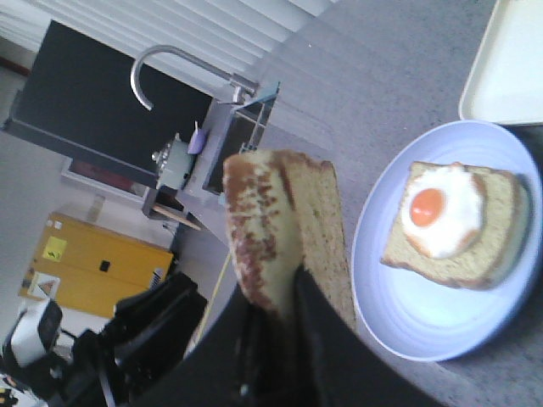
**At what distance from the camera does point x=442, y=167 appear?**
~0.402 m

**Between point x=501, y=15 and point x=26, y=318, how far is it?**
~0.561 m

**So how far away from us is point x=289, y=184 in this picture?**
~0.104 m

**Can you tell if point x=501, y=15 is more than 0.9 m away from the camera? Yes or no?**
No

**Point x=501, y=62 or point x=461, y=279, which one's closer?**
Point x=461, y=279

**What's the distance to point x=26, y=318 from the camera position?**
~0.402 m

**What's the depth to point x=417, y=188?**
~0.419 m

